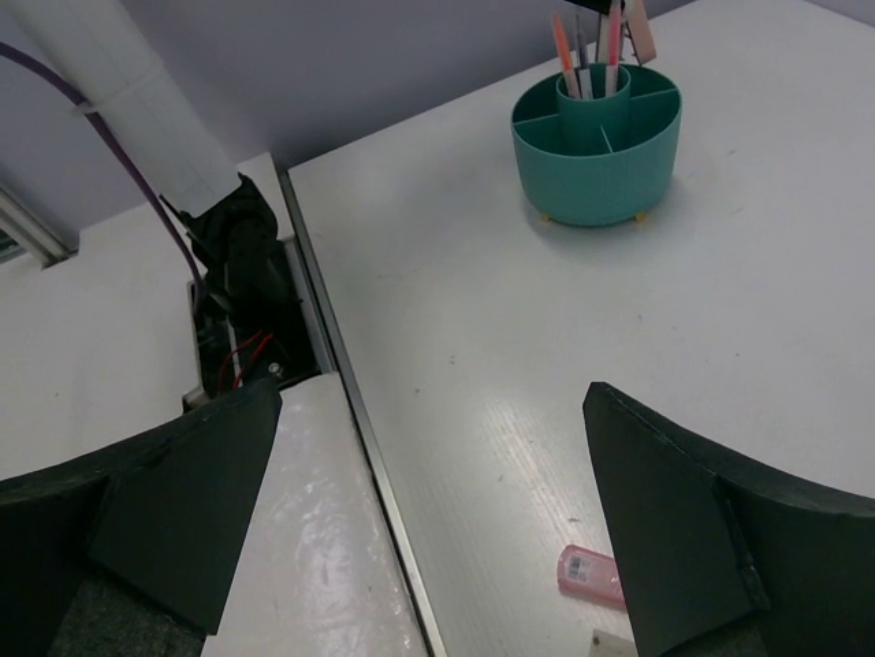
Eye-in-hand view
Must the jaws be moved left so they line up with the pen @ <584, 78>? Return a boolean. false
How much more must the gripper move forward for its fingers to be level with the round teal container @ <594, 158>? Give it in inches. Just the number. 12.0
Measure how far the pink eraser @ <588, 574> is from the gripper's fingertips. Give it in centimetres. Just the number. 24.0
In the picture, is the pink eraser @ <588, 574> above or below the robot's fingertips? below
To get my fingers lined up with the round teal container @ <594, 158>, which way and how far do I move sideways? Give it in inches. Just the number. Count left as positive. -4.8
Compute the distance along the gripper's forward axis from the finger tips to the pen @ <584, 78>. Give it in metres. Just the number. 0.393
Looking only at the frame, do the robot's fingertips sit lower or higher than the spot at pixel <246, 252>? lower
